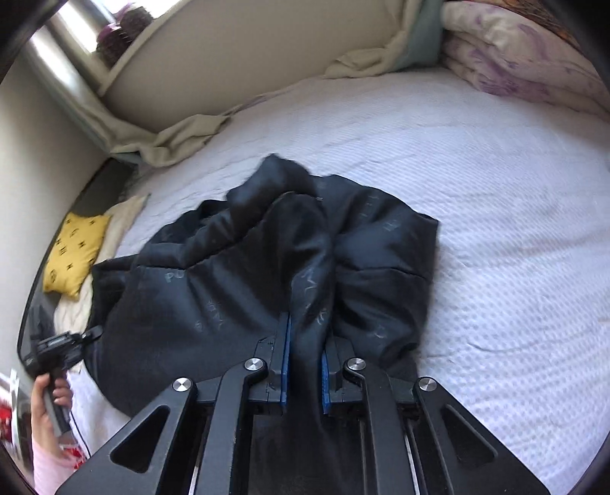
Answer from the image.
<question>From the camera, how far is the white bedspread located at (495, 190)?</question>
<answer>174 millimeters</answer>
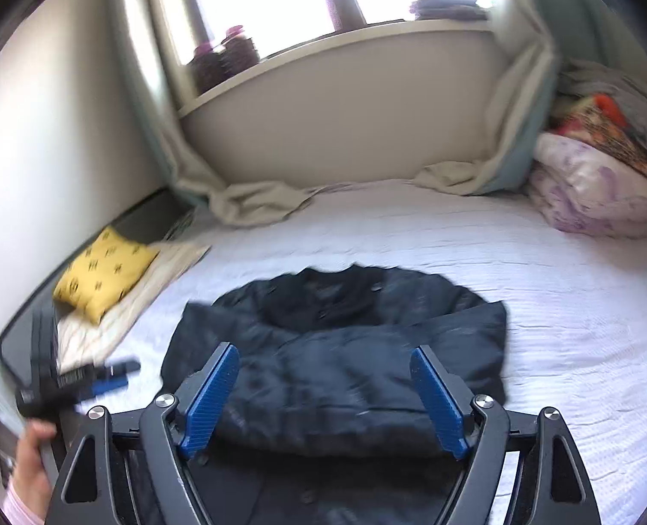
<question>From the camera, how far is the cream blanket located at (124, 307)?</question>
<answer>639 millimeters</answer>
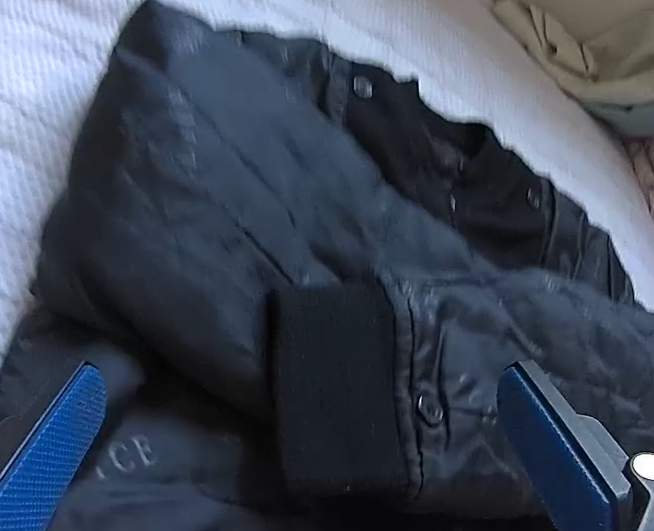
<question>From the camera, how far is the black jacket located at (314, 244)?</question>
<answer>240 millimeters</answer>
